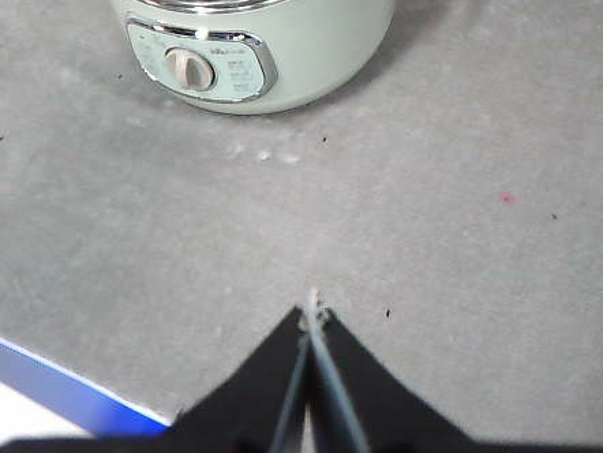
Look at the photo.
depth from camera for the surface at (131, 296)
Approximately 480 millimetres
I need the actual distance from the surface at (131, 296) to the surface at (261, 247), not the on-screen one.
Approximately 106 millimetres
Can you tell how far the surface at (261, 247) is from the camera?
Approximately 485 millimetres
